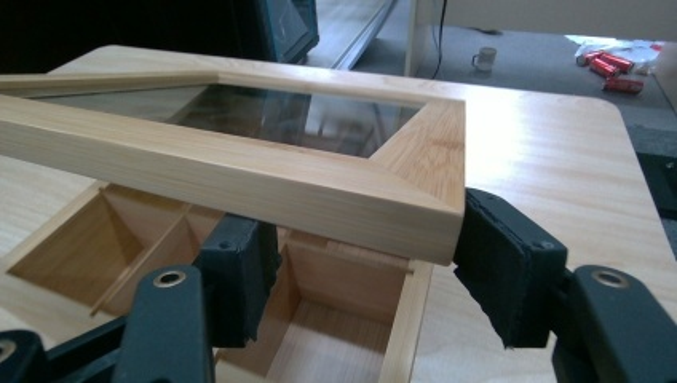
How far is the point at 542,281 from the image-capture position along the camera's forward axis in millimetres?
67

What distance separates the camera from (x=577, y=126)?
37.0cm

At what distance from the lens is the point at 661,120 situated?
1.437m

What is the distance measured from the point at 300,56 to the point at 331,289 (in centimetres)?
196.4

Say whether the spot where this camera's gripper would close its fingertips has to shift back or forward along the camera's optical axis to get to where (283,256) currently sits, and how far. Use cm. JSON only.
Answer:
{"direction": "forward", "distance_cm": 8.7}

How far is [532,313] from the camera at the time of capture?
69mm

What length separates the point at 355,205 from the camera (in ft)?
0.246

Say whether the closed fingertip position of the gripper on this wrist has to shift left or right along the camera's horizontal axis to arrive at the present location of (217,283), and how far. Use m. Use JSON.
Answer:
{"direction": "left", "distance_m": 0.033}

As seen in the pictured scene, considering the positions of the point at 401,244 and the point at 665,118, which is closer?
the point at 401,244

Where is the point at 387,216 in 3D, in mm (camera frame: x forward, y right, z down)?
(74, 10, 5)

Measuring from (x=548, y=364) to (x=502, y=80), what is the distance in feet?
5.959

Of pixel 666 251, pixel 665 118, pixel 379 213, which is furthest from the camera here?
pixel 665 118

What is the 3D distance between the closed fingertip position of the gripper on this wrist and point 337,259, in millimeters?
86

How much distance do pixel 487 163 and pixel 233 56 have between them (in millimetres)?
1388

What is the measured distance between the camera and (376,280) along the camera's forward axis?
0.633 feet

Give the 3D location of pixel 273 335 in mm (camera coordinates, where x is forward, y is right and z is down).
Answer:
(210, -39, 88)

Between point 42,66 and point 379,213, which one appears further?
point 42,66

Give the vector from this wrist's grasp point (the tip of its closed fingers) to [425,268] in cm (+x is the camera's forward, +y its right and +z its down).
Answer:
(6.1, 3.5, 3.2)

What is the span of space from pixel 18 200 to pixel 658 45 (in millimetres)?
2530

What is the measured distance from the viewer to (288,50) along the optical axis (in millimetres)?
1849

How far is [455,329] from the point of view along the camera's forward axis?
8.83 inches

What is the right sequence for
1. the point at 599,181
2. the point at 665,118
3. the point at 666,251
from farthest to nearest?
the point at 665,118
the point at 599,181
the point at 666,251

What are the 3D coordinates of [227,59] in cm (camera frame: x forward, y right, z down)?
(54.6, -17.4, -20.7)

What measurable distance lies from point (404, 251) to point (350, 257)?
0.375 ft

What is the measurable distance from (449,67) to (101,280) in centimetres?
193.3

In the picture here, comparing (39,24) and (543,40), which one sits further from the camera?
(543,40)

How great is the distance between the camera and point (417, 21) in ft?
4.826
